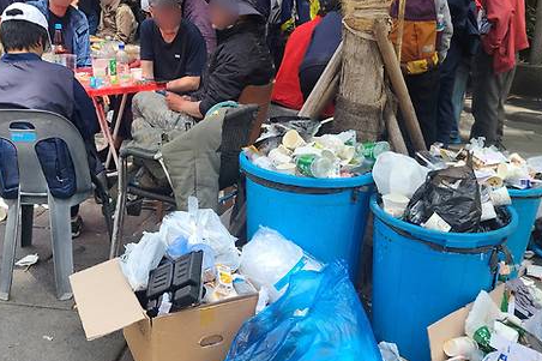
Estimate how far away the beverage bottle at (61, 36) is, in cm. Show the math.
Opposite edges: (56, 23), (65, 53)
Real size ≈ 26.2 cm
Size in pixels = √((65 − 56)² + (53 − 23)²) = 31 px
Focal length ≈ 610 px
Distance from the camera = focal length × real size ÷ size in pixels = 610 × 26.2 ÷ 31 = 515.5 cm
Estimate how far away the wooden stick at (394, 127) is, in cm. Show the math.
Opposite edges: (387, 100), (402, 153)
Real size ≈ 31.3 cm
Size in pixels = √((402 − 387)² + (153 − 100)²) = 55 px
Distance from the camera = focal length × real size ÷ size in pixels = 610 × 31.3 ÷ 55 = 347.1 cm
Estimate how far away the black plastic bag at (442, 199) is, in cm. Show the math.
Opposite edges: (404, 211), (481, 211)
Real size ≈ 32.8 cm
Size in pixels = 481 − 404 = 77 px
Distance from the camera = focal length × real size ÷ size in pixels = 610 × 32.8 ÷ 77 = 259.8 cm
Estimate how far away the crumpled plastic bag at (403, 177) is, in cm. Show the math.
Opposite edges: (371, 174), (427, 174)
Real size ≈ 25.3 cm
Size in pixels = 427 − 371 = 56 px
Distance from the camera = focal length × real size ÷ size in pixels = 610 × 25.3 ÷ 56 = 275.6 cm
